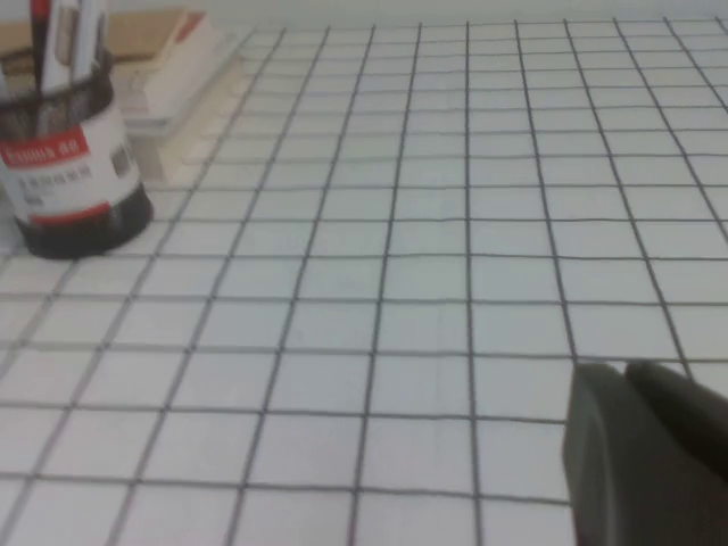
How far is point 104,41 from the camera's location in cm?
40.8

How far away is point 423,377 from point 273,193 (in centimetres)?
20.5

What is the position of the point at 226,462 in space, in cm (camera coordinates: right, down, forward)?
(-5.6, 7.9, 30.0)

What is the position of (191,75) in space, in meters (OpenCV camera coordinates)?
(-0.131, -0.166, 0.557)

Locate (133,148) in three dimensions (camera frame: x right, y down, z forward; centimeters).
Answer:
(-15.6, -9.3, 48.7)

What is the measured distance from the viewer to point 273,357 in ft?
1.139

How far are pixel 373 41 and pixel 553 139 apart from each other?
0.907 ft

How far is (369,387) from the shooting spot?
32.4cm

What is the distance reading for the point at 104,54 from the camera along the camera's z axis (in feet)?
1.345

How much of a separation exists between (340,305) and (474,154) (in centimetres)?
18.5

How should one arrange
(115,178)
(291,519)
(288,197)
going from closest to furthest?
(291,519) → (115,178) → (288,197)

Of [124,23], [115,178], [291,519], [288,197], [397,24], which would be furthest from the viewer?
[397,24]

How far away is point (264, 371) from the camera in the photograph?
34.1 centimetres

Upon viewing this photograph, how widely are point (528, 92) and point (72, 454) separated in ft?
1.443

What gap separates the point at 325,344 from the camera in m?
0.351

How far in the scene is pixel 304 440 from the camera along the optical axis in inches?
11.96

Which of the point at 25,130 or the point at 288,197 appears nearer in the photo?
the point at 25,130

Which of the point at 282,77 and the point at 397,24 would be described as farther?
the point at 397,24

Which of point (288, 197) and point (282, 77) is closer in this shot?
point (288, 197)

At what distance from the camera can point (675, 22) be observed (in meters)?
0.671

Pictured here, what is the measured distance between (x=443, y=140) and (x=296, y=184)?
0.118 meters

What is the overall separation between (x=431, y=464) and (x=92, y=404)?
167 mm

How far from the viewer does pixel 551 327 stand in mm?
344
